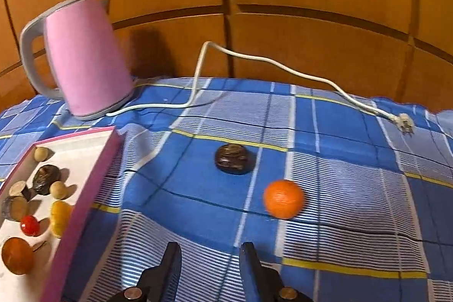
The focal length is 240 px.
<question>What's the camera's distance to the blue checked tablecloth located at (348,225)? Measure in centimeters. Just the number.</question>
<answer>21.3</answer>
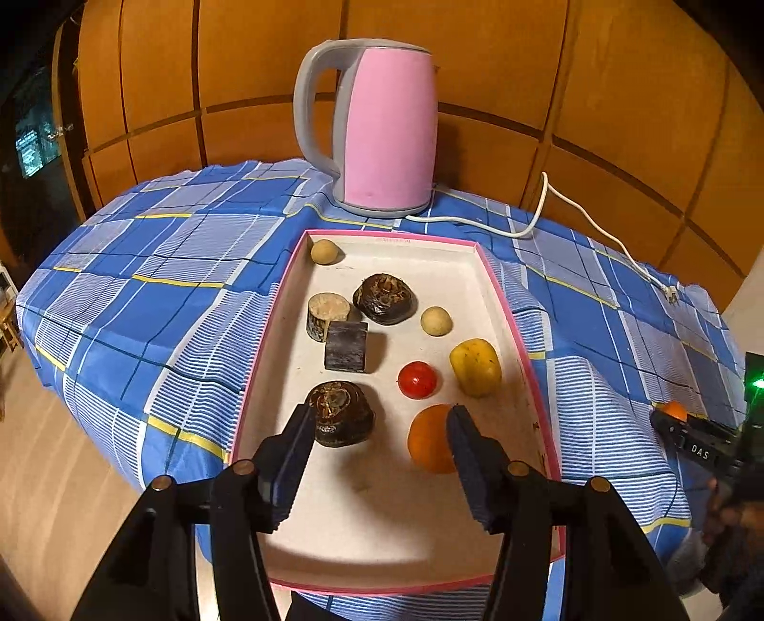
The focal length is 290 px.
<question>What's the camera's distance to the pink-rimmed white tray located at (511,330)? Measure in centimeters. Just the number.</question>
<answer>22.1</answer>
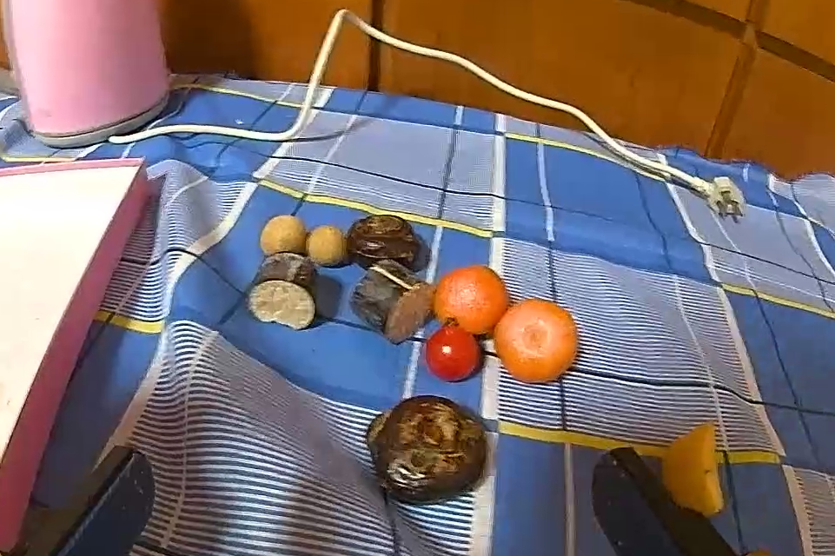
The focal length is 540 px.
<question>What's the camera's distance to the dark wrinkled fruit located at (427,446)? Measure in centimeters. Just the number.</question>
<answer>20.1</answer>
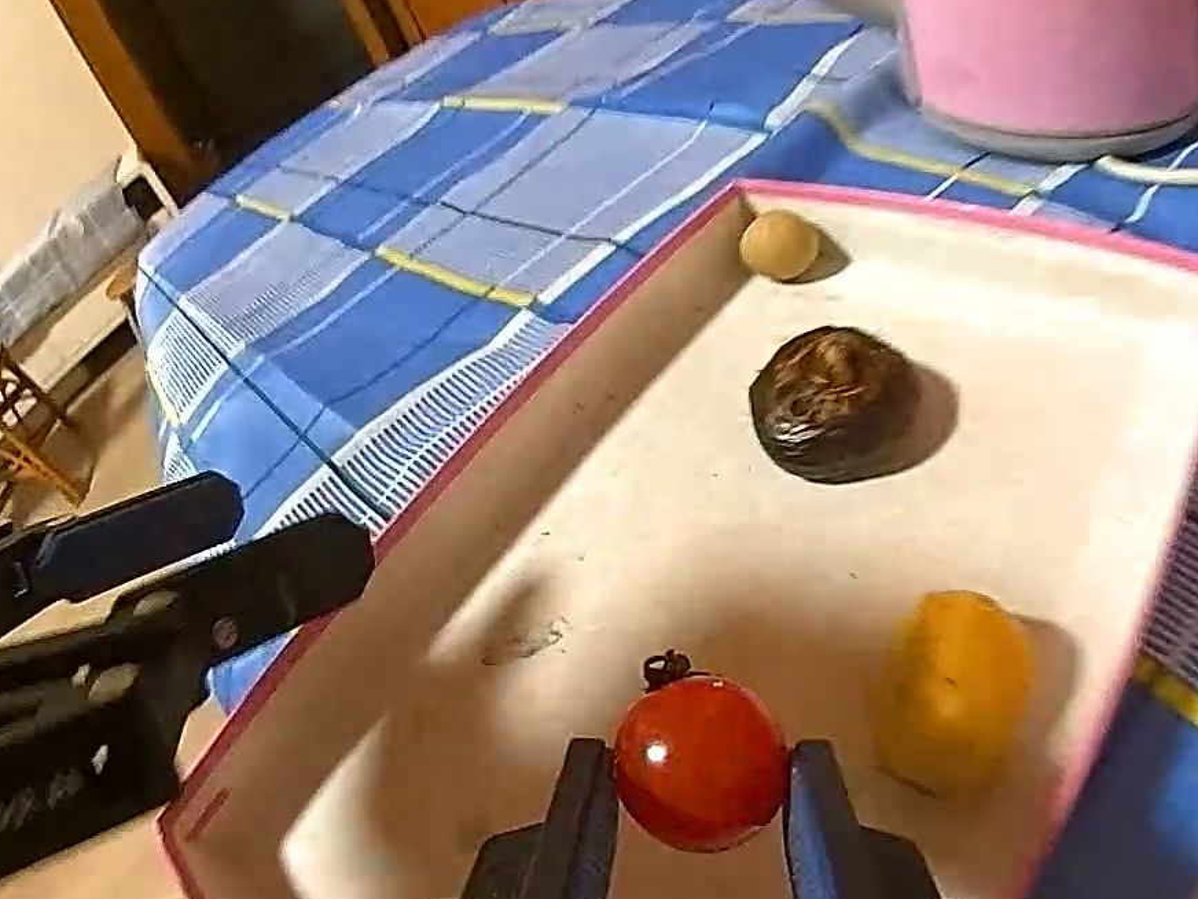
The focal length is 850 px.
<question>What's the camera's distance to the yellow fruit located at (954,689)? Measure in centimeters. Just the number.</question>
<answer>16.1</answer>
